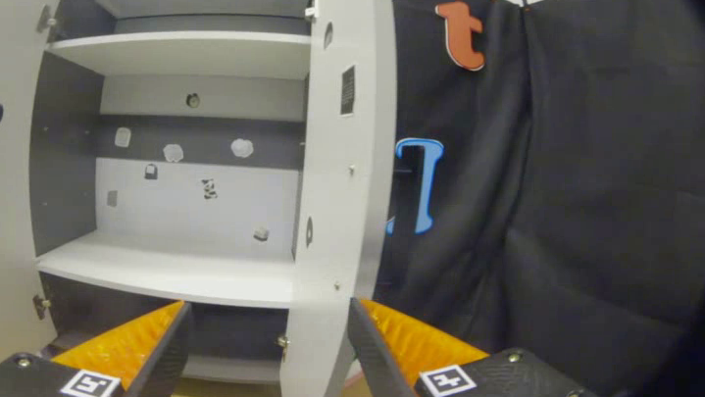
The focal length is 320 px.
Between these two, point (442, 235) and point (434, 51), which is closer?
point (434, 51)

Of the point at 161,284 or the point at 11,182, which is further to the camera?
the point at 161,284

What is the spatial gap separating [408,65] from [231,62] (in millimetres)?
529

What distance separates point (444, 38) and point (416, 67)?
177 millimetres

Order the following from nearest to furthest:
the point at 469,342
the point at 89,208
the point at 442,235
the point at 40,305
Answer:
the point at 40,305, the point at 89,208, the point at 442,235, the point at 469,342

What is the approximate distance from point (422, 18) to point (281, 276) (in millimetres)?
917

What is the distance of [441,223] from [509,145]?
37.5 cm

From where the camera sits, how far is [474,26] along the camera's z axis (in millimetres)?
883

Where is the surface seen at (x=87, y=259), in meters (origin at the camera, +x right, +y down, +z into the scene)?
(-0.471, 0.144, 0.415)

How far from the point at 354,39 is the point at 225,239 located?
63.2 centimetres

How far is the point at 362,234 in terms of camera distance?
19.6cm

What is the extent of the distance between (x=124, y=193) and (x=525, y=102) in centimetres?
129.2

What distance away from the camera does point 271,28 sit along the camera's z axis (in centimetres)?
62.1

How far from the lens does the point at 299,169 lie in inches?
28.54

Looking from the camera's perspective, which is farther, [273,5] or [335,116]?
[273,5]

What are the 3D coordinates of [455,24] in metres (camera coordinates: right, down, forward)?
(0.388, -0.627, 0.861)

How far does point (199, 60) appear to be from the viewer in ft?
1.61

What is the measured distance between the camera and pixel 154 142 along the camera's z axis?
0.61 metres

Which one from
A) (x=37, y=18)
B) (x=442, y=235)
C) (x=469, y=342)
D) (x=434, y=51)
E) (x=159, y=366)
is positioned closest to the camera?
(x=159, y=366)

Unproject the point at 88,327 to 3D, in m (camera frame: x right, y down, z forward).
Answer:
(-0.513, 0.333, 0.428)

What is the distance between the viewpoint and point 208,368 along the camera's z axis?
524 mm

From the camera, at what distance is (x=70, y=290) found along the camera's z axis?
41.2 centimetres

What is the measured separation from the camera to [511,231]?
103.9cm
